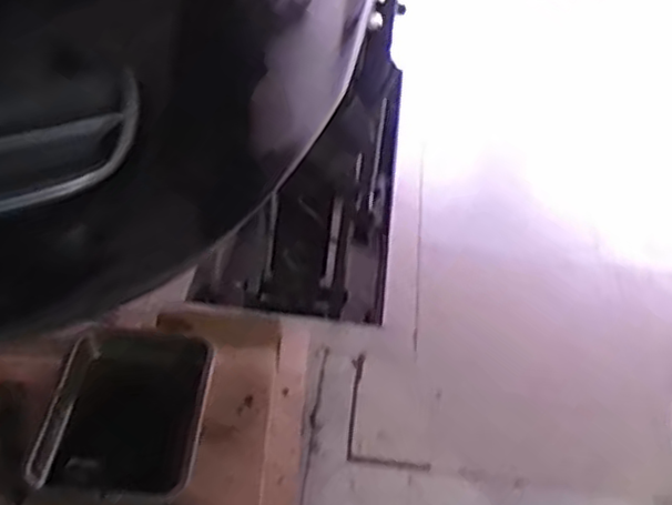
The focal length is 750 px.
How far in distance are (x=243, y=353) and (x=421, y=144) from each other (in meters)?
1.186

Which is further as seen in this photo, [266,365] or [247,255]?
[247,255]

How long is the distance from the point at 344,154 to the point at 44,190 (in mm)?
630

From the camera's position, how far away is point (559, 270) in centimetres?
216.0

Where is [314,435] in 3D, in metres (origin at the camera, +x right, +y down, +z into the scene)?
(-0.050, 0.427, 1.736)

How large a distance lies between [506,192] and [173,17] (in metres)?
2.064

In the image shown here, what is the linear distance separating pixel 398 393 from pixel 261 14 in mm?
1423

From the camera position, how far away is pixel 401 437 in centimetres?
177.7

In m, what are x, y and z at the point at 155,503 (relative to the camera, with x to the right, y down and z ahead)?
(-0.379, 0.528, 1.567)

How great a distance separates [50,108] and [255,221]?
1.766m

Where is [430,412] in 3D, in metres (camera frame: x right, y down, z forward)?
(0.236, 0.398, 1.850)

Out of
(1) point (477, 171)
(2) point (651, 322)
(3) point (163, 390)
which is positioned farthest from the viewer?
(1) point (477, 171)

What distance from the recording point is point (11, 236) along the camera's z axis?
1.648 feet

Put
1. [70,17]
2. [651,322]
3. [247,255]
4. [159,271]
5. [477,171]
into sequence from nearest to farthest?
[70,17] → [159,271] → [651,322] → [247,255] → [477,171]

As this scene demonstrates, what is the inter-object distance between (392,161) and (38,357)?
1.367 m

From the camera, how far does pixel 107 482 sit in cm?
160.5

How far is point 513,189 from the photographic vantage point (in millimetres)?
2481

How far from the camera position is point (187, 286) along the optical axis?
2.180m

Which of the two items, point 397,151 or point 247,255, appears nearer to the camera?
point 247,255

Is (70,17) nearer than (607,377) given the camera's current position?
Yes

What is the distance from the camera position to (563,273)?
2.143m

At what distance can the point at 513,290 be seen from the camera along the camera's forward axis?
211.9 cm

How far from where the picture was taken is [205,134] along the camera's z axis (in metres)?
0.579
